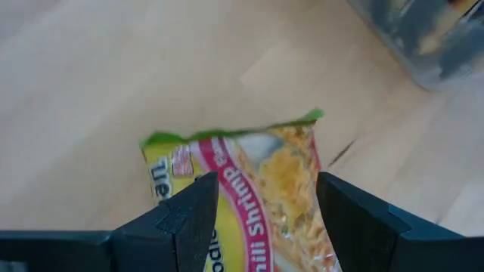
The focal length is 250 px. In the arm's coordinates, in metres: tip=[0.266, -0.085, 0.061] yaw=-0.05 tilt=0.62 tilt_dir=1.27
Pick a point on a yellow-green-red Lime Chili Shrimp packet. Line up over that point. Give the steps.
Yellow-green-red Lime Chili Shrimp packet: at (284, 163)
Where the gripper would land: (251, 185)
Offset right in the picture ≈ 0.020 m
Offset up in the picture ≈ 0.014 m
Picture right, in the arm's axes = (cos(yaw), sin(yaw)) = (cos(-0.05), sin(-0.05)) = (0.999, -0.050)
Picture up, in the arm's axes = (-sin(yaw), cos(yaw)) = (0.050, 0.999)
Move = offset right · picture right + offset up · picture up = 0.020 · (0.999, -0.050) + 0.014 · (0.050, 0.999) = (0.021, 0.013) m
Target = tip + move = (0.266, -0.085) + (0.021, 0.013) = (0.287, -0.072) m
Distance to move = √(0.021² + 0.013²) = 0.025 m
Lined up already (within 0.02 m)? 0.025 ≥ 0.02, so no
